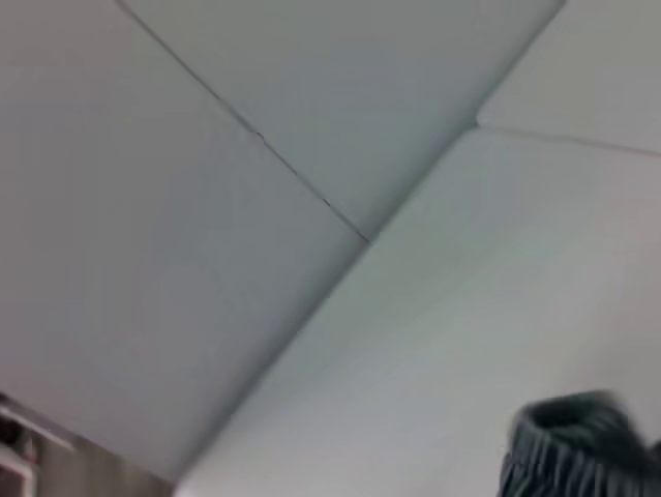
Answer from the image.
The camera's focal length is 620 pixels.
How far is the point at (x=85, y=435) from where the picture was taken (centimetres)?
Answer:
about 73.8cm
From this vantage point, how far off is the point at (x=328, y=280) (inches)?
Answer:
about 29.8in
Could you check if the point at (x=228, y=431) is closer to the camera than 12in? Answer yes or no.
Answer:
no
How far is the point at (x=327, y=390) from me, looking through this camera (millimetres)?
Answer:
about 635mm
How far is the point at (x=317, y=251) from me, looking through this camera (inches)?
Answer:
about 30.7in
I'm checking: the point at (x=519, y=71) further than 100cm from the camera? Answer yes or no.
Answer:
no
